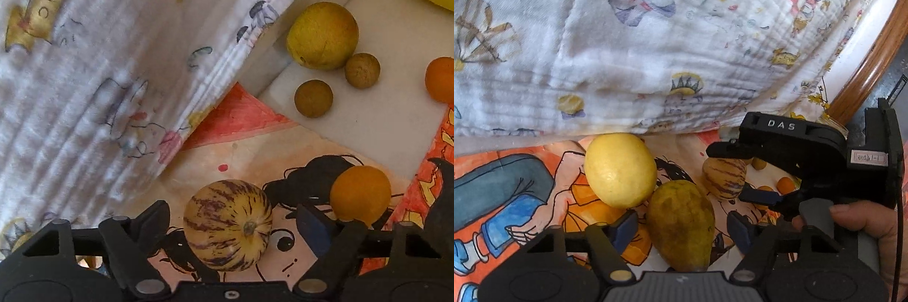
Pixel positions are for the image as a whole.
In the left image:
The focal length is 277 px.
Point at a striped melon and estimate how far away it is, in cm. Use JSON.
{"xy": [229, 226], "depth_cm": 11.8}
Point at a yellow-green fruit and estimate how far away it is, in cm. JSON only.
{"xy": [321, 41], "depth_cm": 18.2}
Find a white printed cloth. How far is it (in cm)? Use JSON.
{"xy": [81, 34], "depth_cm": 10.3}
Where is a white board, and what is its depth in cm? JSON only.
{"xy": [377, 126], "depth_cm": 16.7}
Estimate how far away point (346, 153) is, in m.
0.17
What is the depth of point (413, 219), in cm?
12.5
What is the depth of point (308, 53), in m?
0.19
